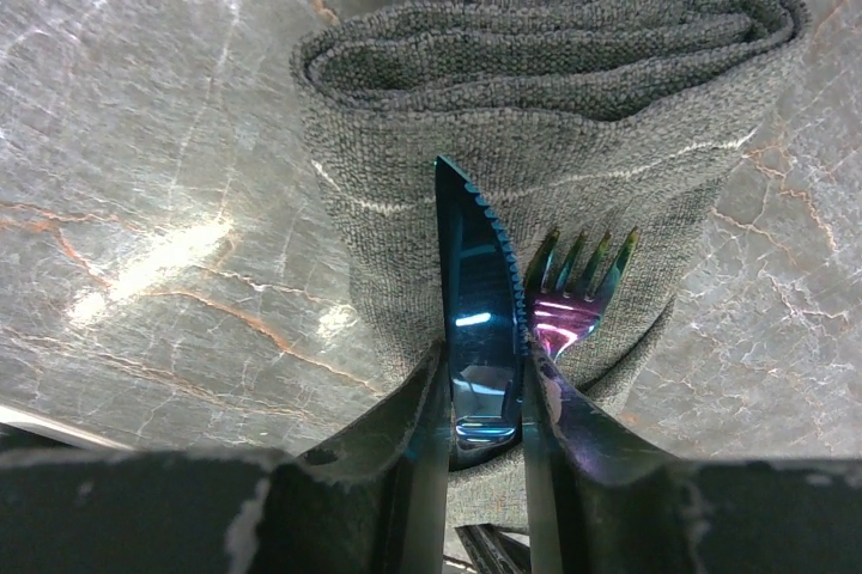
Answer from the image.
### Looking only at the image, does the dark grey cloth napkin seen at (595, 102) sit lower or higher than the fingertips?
Higher

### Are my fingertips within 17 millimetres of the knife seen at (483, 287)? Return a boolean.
False

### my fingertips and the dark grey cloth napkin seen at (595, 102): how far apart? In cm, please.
8.3

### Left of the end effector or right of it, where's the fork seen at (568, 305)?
right

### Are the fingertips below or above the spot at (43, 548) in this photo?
Above

